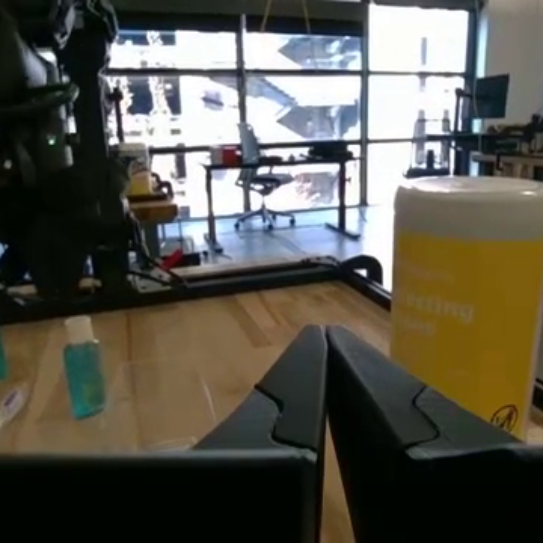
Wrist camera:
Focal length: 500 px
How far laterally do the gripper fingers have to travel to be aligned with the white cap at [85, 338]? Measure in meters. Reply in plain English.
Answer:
About 0.194m left.
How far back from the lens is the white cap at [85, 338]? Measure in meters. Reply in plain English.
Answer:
About 0.450m from the camera.
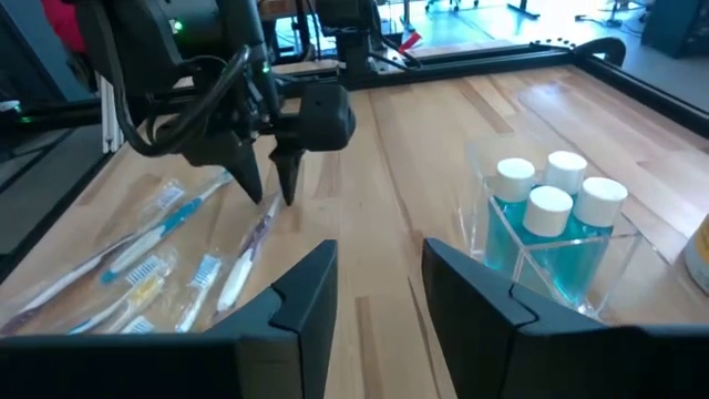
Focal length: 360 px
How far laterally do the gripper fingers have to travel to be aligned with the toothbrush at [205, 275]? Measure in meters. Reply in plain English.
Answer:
About 0.135m left.
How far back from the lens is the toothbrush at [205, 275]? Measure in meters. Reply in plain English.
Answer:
About 0.304m from the camera.
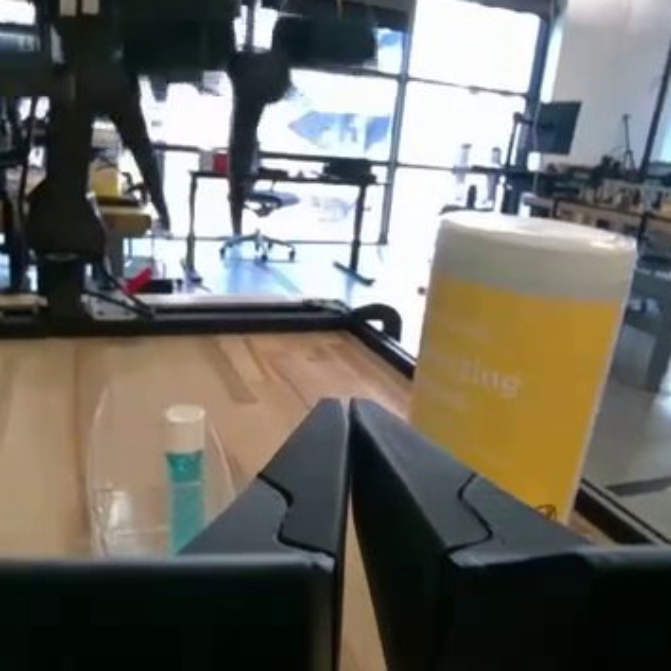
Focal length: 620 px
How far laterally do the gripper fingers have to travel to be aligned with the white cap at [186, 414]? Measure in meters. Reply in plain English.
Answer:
About 0.074m left.
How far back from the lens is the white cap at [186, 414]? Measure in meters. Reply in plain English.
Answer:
About 0.348m from the camera.
